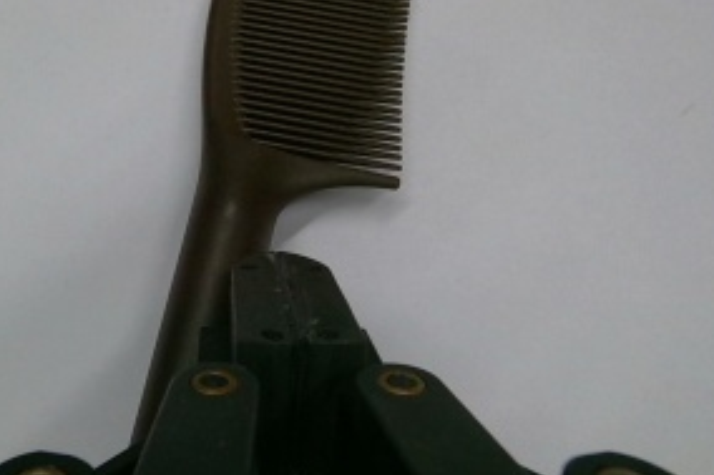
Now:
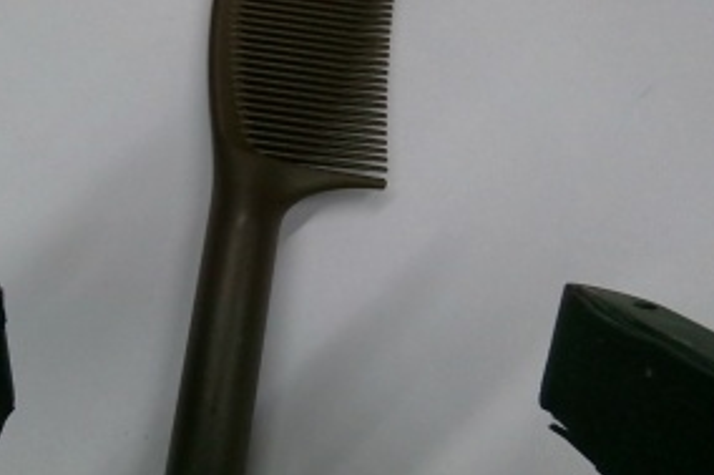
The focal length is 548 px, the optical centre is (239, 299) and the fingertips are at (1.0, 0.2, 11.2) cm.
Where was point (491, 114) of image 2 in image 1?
[518, 121]
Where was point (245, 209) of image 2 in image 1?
[235, 198]
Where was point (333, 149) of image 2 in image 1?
[340, 143]
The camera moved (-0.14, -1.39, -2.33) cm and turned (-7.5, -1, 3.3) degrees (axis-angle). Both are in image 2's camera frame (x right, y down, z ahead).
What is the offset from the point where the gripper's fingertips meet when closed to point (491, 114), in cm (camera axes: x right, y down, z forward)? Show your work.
Match in image 1: (518, 121)
Lens distortion: small
With the camera's turn undone = (518, 121) rotated by (7.5, 1, -3.3) degrees = (533, 18)
Shift in y = 18 - 114 = -96 px
Pixels from centre = 18 - 299 = -281 px
Depth = (focal length * move down - pixels from centre * move ahead) / shift = (548 * (-1.39) - (-281) * (-2.33)) / (-96) = (-761.72 - 654.73) / (-96) = -1416.45 / (-96) = 14.8 cm
Right of the camera = (x - centre x) * depth / focal length = (491 - 239) * 14.8 / 548 = 6.8 cm
Down from the camera = (y - centre y) * depth / focal length = (114 - 299) * 14.8 / 548 = -5.0 cm
Offset = (right, down, depth) - fingertips = (6.8, -5.0, 14.8) - (1.0, 0.2, 11.2) = (5.8, -5.2, 3.6) cm
If I closed now, would that point be between the fingertips? no
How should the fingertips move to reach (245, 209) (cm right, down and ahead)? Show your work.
Match in image 1: (235, 198)
Lens distortion: small
With the camera's turn undone = (235, 198) rotated by (7.5, 1, -3.3) degrees = (236, 122)
Shift in y = 122 - 209 = -87 px
Pixels from centre = 122 - 299 = -177 px
Depth = (focal length * move down - pixels from centre * move ahead) / shift = (548 * (-1.39) - (-177) * (-2.33)) / (-87) = (-761.72 - 412.41) / (-87) = -1174.13 / (-87) = 13.5 cm
Right of the camera = (x - centre x) * depth / focal length = (245 - 239) * 13.5 / 548 = 0.1 cm
Down from the camera = (y - centre y) * depth / focal length = (209 - 299) * 13.5 / 548 = -2.2 cm
Offset = (right, down, depth) - fingertips = (0.1, -2.2, 13.5) - (1.0, 0.2, 11.2) = (-0.9, -2.4, 2.3) cm
If I closed now, would that point be between the fingertips? no
